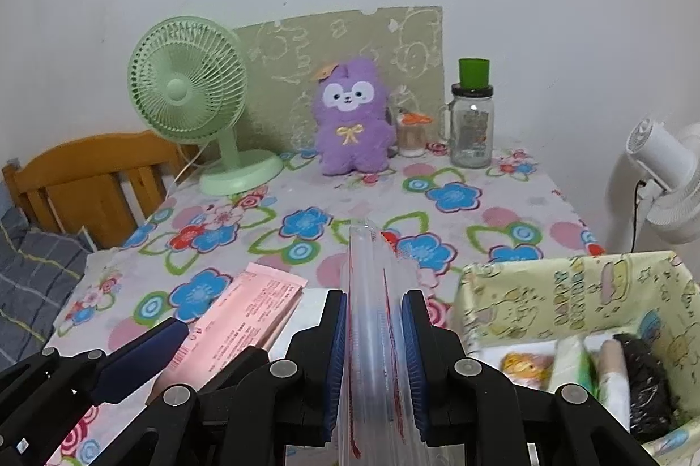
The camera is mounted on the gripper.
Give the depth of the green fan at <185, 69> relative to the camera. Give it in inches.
17.0 in or so.

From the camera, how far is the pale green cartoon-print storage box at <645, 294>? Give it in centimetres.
Somewhere near 22.7 cm.

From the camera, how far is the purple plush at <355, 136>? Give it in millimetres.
Somewhere near 579 mm.

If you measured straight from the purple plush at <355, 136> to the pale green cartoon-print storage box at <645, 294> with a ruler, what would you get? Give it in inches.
19.1 in

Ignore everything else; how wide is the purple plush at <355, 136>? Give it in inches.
Approximately 4.9 in.

